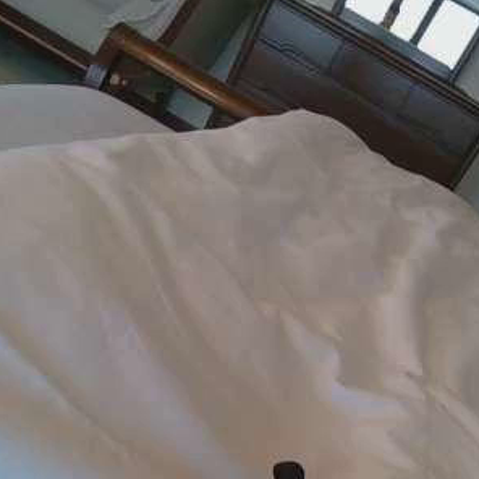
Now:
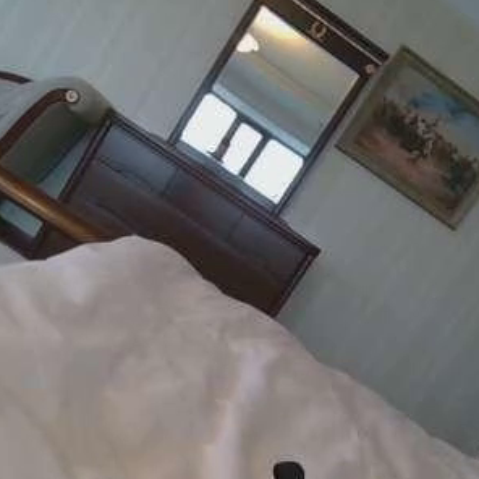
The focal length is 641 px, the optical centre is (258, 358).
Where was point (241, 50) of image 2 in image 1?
out of view
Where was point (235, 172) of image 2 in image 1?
[406, 38]
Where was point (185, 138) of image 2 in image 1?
[350, 6]
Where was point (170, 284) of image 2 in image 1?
[339, 155]
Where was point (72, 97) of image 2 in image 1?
out of view
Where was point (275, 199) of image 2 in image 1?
[451, 64]
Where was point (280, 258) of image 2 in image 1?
[457, 129]
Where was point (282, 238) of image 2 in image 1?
[458, 107]
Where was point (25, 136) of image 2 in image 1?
[189, 25]
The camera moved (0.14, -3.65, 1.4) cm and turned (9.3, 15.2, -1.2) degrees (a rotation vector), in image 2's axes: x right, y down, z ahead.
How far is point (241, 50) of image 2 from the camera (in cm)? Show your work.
Match in image 1: out of view, so can't triangulate
Depth by eye: about 317.0 cm
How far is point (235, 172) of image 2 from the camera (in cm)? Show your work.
Match in image 1: (406, 38)
Lens distortion: small
With the camera's turn undone = (406, 38) rotated by (-9.3, -15.2, 1.2) degrees = (234, 167)
Parallax in y = 167 - 172 = -5 px, too small to triangulate
Depth by eye: about 329.5 cm
